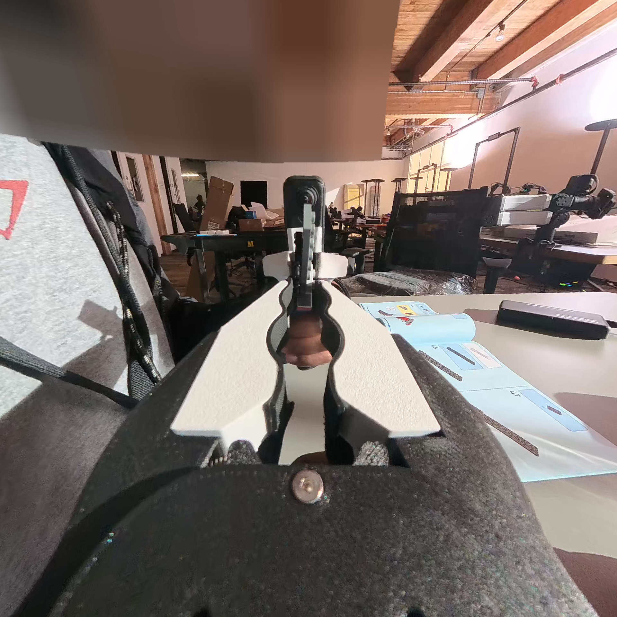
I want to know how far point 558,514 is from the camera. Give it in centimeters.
Looks like 16.9 cm.

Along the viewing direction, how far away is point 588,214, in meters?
1.044 m or so.

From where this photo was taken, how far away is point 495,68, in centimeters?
It's 440.9 cm away.

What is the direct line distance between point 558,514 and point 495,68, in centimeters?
Best guess: 670.7 cm.

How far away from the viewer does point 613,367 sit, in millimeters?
Roughly 315 mm.

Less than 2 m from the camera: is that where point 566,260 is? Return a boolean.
True

